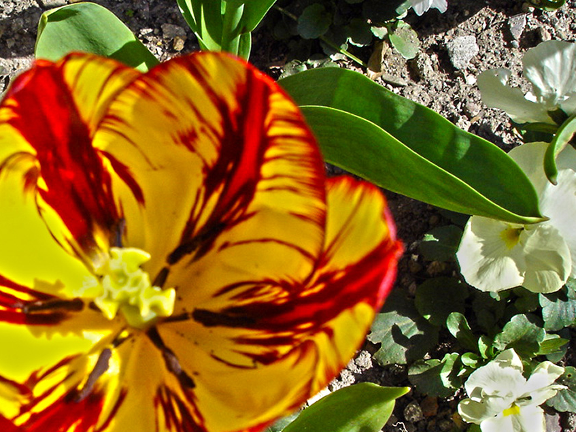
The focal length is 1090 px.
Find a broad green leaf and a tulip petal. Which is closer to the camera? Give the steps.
Broad green leaf: at (409, 147), depth ≈ 28.5 cm
Tulip petal: at (290, 320), depth ≈ 24.8 cm
Depths: 24.8 < 28.5
Answer: tulip petal
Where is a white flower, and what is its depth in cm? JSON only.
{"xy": [543, 239], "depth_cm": 34.0}
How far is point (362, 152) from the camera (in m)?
0.291
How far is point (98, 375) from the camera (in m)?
0.264
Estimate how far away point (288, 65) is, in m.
0.424
